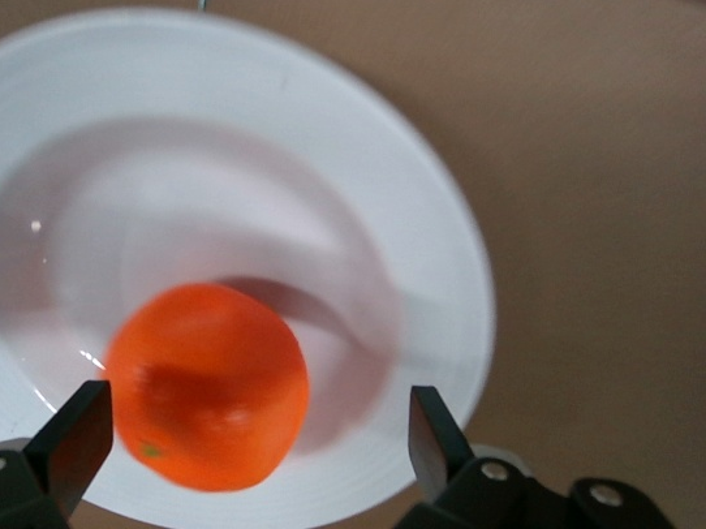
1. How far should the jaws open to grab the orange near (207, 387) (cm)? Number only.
7.0
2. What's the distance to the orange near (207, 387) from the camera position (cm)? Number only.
15.4
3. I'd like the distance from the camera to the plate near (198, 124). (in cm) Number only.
16.4
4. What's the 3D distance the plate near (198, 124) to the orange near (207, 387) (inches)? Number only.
3.3
